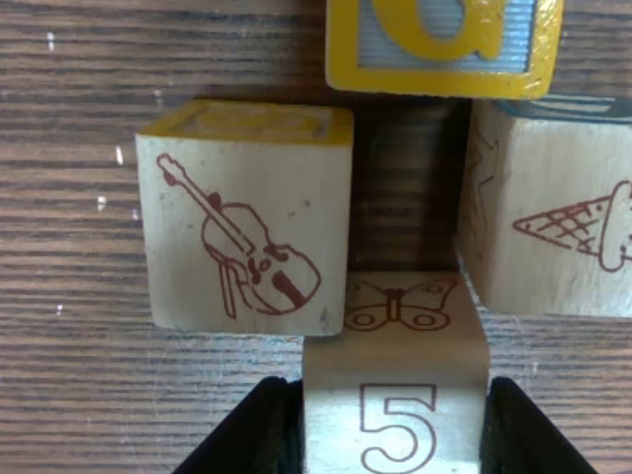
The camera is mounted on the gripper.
Along the viewing direction, how far away is pixel (105,304)? Maybe 12.3 centimetres.
Work out how far pixel (615,452) is from the camera's viewpoint. The depth is 12.9 centimetres.
distance from camera to pixel (316,36)? 9.8 centimetres, roughly.
How far away does pixel (118,388) sit from the point where this was shot? Somewhere near 13.2 centimetres.
what depth is pixel (34,132) at Approximately 10.9 centimetres.
Estimate the distance from the camera to pixel (74,154). Roughly 11.0 centimetres.
